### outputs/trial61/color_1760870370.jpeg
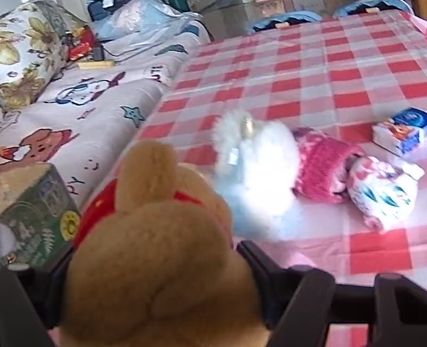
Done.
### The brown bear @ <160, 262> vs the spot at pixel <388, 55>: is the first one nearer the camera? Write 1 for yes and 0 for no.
1

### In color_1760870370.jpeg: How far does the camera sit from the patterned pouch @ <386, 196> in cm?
About 33.1 cm

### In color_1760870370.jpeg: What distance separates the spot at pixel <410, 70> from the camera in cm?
About 61.4 cm

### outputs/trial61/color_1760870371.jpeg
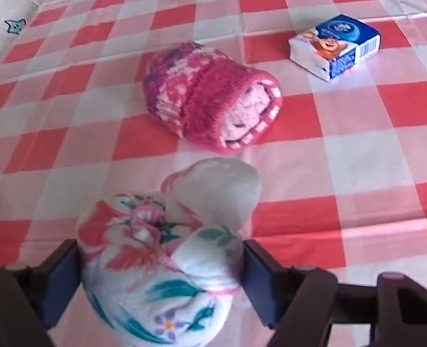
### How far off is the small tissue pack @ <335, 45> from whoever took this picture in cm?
About 31.9 cm

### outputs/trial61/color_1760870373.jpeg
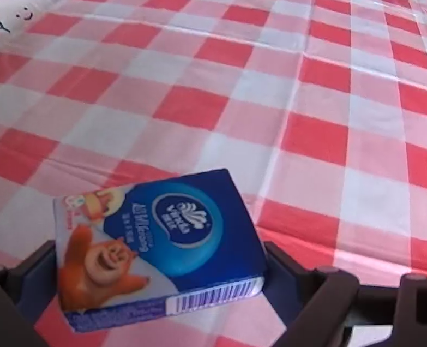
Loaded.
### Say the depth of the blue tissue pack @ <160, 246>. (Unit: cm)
About 12.3 cm

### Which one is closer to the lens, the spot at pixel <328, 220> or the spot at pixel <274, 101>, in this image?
The spot at pixel <328, 220>

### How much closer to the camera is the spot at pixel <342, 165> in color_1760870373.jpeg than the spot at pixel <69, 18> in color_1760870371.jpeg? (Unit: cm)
23.3 cm

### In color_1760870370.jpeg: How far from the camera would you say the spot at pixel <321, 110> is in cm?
About 58.3 cm

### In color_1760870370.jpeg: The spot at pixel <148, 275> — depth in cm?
About 9.5 cm

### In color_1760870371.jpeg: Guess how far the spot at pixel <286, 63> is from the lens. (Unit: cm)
About 35.5 cm

